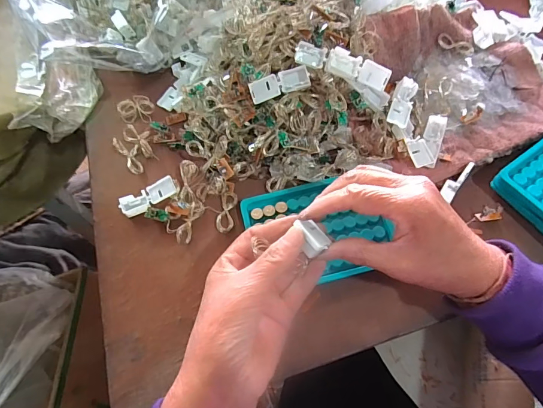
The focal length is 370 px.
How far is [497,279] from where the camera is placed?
240mm

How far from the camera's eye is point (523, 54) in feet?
1.372

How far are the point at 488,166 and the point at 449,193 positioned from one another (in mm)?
66

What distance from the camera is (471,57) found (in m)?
0.424

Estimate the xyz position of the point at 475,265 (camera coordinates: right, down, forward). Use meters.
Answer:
(0.135, 0.040, 0.241)

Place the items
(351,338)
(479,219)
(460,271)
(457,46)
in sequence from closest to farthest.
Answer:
(460,271) < (351,338) < (479,219) < (457,46)

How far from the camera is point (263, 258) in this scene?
0.819ft

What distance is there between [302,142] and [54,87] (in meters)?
0.312

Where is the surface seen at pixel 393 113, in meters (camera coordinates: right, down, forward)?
(0.117, -0.086, 0.347)

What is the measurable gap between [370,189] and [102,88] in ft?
1.187

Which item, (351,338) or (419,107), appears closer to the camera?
(351,338)

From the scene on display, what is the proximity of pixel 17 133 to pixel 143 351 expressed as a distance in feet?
0.907

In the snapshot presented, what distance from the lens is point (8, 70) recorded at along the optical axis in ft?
1.361

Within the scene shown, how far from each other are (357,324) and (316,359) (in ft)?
0.145

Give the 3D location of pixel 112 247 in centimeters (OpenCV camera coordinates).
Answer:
(-14.8, 4.1, 34.9)

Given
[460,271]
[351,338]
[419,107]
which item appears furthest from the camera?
[419,107]

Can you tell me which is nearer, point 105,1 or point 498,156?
point 498,156

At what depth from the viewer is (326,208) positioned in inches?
9.84

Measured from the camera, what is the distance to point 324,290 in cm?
32.2

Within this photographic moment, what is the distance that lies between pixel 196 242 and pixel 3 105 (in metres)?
0.254

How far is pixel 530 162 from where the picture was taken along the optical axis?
1.141ft

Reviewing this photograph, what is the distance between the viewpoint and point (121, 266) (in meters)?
0.341

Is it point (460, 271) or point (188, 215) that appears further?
point (188, 215)
